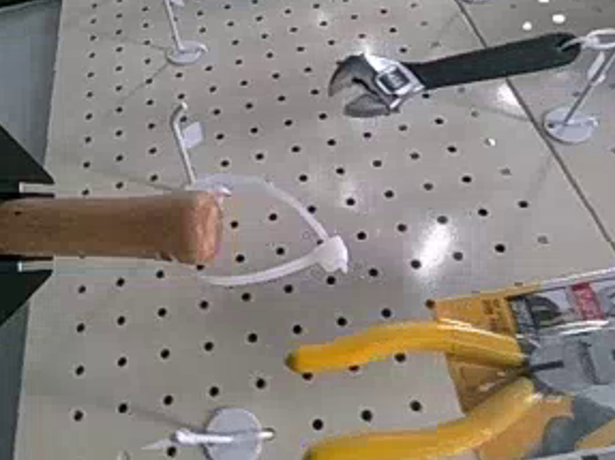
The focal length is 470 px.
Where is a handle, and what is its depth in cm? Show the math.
Pixel: (528, 56)
Edge pixels: (419, 78), (579, 45)
Size in the image = sqrt((579 - 419)^2 + (78 - 45)^2) = 163 px
True size: about 9.2 cm
Distance from the camera = focal length * true size / size in the image = 470 * 9.2 / 163 = 26.5 cm
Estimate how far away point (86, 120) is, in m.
0.420
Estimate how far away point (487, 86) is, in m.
0.379
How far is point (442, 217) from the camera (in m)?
0.325
